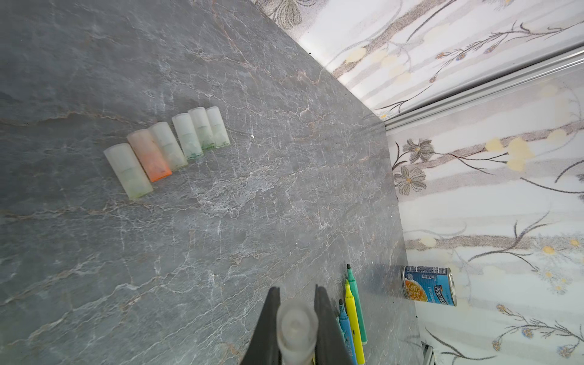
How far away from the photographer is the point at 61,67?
0.135 m

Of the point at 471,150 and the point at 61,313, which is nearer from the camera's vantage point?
the point at 61,313

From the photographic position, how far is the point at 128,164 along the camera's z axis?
0.468ft

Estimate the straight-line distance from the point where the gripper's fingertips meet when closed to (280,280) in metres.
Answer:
0.161

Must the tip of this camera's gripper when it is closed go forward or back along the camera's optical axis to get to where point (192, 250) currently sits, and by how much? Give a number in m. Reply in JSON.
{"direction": "forward", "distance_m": 0.082}

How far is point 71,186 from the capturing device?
0.422 feet

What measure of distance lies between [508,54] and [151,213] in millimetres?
828

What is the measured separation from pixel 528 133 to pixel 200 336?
85.2 centimetres

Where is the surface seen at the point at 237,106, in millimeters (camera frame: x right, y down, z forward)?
(-73, -81, 240)

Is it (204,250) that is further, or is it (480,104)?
(480,104)

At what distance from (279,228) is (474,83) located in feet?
2.465

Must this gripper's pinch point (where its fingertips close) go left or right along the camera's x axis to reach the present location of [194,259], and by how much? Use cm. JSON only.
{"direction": "left", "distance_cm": 8.9}

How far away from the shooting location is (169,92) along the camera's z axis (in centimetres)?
18.4

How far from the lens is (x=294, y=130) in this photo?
317 mm

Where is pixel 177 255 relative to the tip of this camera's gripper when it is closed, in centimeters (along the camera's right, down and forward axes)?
(-9.8, 0.7, 7.2)

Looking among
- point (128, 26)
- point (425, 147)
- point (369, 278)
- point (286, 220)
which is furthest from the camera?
point (425, 147)

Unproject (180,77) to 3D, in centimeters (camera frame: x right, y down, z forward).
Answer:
(-11.3, -9.2, 19.4)

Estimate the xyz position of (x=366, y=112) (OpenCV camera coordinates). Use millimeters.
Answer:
(196, -184, 593)

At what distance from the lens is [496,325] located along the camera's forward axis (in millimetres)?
576

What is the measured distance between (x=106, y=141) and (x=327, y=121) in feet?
1.089

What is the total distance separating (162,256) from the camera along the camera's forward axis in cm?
15.8

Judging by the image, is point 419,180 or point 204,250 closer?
point 204,250

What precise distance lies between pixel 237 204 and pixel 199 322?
100 millimetres

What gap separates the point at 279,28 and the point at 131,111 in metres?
0.272

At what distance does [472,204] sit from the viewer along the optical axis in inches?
24.73

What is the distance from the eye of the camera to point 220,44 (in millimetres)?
237

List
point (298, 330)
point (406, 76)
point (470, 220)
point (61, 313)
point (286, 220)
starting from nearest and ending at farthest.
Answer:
1. point (298, 330)
2. point (61, 313)
3. point (286, 220)
4. point (406, 76)
5. point (470, 220)
